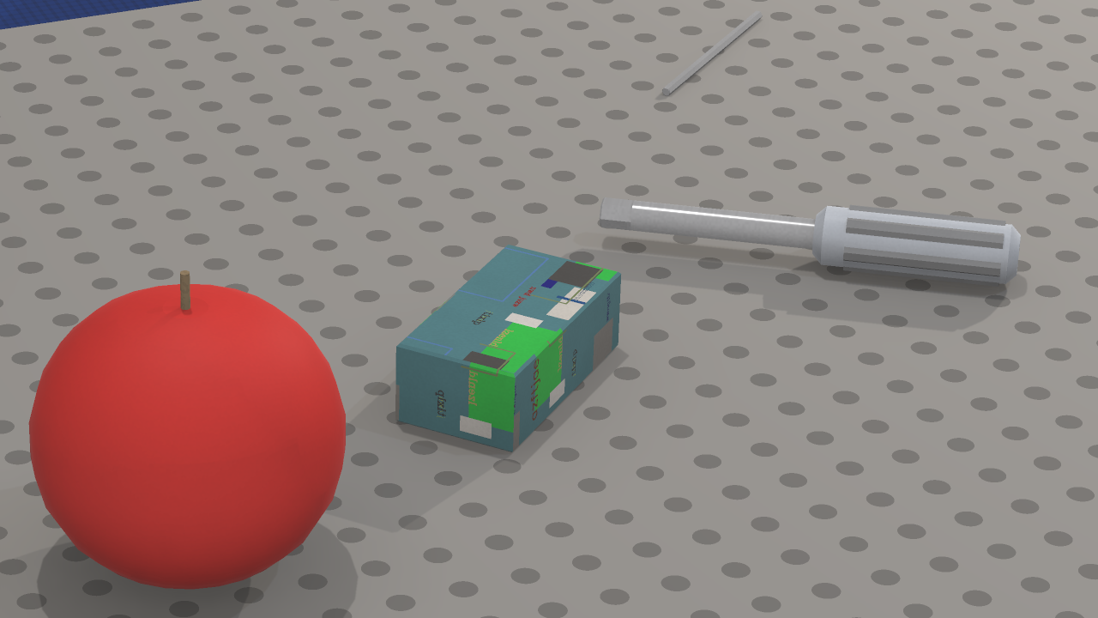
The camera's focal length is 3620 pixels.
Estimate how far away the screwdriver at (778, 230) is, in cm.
111.8
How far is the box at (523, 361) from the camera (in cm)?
104.1
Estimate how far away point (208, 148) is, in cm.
118.9
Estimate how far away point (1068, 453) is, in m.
1.032
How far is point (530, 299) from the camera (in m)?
1.049
